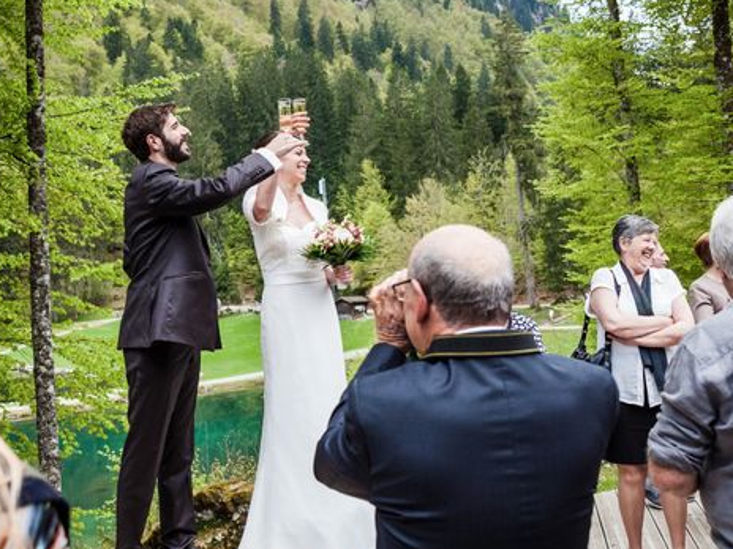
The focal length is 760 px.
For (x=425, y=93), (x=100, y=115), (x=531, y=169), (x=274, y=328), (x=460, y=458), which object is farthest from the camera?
(x=425, y=93)

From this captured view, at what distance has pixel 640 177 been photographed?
43.1ft

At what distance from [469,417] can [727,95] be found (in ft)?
36.2

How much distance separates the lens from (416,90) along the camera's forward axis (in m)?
76.3

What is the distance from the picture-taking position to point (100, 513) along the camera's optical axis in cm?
901

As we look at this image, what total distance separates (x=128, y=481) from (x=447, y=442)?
71.5 inches

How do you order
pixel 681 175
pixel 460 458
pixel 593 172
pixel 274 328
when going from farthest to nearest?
pixel 593 172 → pixel 681 175 → pixel 274 328 → pixel 460 458

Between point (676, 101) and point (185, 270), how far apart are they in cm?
1120

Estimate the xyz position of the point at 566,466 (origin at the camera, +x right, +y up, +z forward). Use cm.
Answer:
(46, -44, 173)

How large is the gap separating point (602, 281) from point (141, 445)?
103 inches

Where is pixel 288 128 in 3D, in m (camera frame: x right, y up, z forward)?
(-0.35, 0.65, 3.41)

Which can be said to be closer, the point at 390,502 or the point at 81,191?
the point at 390,502

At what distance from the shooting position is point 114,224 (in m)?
8.86

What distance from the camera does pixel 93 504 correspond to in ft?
58.6

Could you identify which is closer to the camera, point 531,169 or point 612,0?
point 612,0

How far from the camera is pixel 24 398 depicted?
8524mm

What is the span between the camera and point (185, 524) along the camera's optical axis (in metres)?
3.27

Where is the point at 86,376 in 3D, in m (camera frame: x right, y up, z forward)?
(-3.13, -1.14, 8.51)

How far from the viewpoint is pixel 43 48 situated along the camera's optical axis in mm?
7395

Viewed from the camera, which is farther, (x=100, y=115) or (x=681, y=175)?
(x=681, y=175)

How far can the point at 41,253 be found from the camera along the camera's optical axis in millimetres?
7460

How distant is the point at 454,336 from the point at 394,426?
0.26 metres

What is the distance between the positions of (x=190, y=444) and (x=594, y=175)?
11705 mm
